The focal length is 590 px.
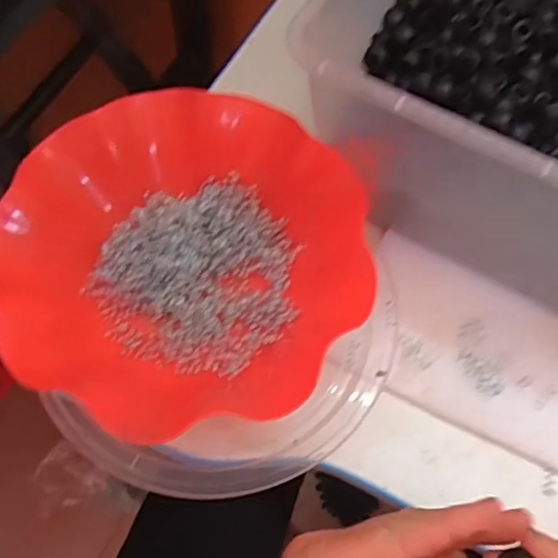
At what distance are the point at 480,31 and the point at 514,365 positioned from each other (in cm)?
22.2

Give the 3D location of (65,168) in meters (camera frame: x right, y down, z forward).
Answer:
(-0.143, -0.072, 0.397)

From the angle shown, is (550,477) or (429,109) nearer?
(429,109)

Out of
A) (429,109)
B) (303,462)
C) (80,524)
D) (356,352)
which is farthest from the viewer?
(80,524)

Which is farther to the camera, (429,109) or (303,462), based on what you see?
(303,462)

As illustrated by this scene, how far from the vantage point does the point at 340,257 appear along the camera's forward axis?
37.8 centimetres

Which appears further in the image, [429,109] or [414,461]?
[414,461]

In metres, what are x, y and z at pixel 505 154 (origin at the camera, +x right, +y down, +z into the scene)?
(0.109, -0.059, 0.296)

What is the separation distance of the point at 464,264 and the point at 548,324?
6.9cm

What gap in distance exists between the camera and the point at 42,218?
1.288 ft

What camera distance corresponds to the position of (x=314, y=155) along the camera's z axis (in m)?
0.39

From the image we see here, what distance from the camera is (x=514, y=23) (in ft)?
1.40

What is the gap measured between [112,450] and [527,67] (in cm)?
36.8

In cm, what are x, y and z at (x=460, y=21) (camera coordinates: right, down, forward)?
(12.3, -17.5, 42.8)

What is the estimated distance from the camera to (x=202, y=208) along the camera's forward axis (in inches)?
16.19

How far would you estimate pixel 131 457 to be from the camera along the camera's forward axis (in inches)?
13.73

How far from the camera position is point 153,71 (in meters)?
0.64

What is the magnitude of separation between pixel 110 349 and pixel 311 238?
15.1 centimetres

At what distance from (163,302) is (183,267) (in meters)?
0.03

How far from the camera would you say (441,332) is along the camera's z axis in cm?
40.1

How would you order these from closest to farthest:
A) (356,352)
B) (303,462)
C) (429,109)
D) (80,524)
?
(429,109) → (303,462) → (356,352) → (80,524)

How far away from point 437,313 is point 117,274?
8.54 inches

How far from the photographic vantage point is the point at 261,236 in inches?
16.09
